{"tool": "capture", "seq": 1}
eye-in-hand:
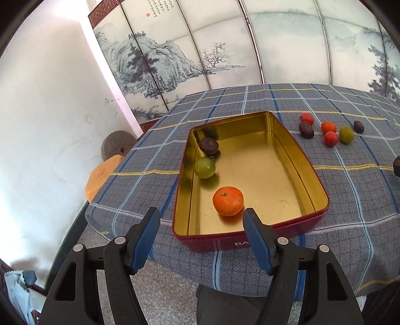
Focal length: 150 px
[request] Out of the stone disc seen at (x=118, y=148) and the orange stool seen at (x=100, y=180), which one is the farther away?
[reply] The stone disc is the more distant one.
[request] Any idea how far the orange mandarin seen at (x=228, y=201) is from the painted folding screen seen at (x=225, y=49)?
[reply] It's about 108.6cm.
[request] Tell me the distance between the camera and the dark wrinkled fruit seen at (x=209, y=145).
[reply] I'd say 29.5cm.
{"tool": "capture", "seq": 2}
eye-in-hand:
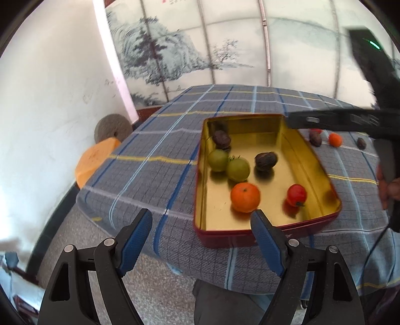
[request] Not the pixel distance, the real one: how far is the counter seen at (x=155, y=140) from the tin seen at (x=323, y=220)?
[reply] Somewhere around 37.4cm.
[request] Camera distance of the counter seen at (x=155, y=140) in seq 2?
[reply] About 37.2cm from the camera.
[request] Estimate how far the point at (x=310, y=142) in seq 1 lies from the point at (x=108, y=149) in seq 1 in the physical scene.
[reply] They're about 163.0cm apart.
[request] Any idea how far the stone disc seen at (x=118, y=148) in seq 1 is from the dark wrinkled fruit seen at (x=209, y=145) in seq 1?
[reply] Around 149.1cm, point to point.
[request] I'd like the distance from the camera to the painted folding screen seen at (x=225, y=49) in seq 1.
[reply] It's roughly 82.2cm from the lens.
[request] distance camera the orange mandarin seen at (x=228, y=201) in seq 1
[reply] Approximately 18.4cm.
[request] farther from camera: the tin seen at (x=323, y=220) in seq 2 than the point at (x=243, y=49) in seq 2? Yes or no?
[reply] no
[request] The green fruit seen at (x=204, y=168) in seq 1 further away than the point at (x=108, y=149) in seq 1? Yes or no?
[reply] no
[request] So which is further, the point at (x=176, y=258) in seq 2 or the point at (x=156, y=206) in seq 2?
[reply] It's the point at (x=156, y=206) in seq 2.
